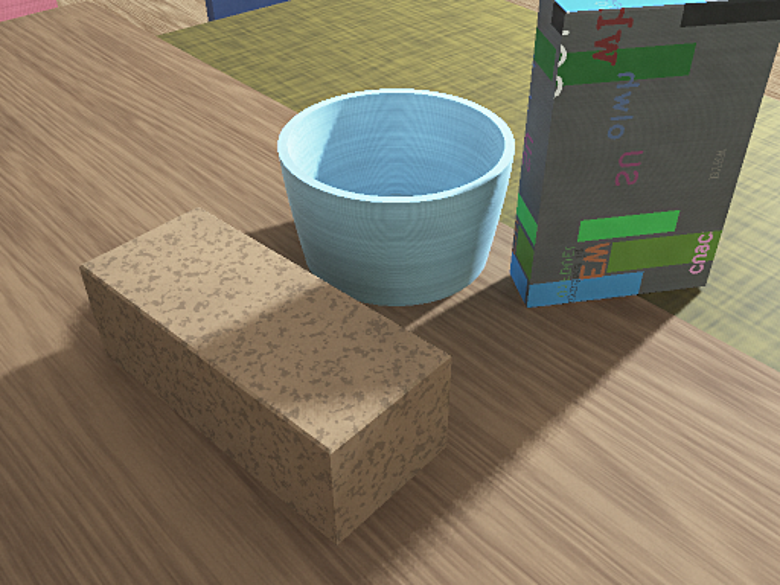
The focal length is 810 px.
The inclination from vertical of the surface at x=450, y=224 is 6 degrees.
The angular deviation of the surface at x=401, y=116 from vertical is 6 degrees.
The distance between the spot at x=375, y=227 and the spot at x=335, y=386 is 80 mm.
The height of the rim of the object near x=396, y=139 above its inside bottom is 47 mm.
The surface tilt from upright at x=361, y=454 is 0 degrees.
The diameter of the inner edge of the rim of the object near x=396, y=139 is 84 mm.
